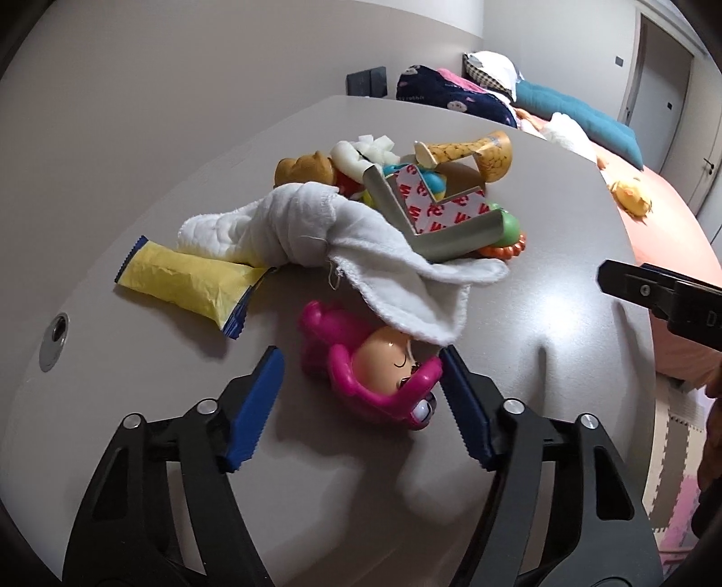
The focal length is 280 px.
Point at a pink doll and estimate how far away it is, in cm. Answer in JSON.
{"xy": [374, 375], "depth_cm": 9.2}
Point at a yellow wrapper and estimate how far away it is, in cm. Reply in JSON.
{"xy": [188, 279], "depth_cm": 13.6}
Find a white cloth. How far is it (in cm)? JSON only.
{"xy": [315, 239], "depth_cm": 13.1}
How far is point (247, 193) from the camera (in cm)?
23.4
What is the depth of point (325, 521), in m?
0.09
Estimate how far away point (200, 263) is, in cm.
14.4
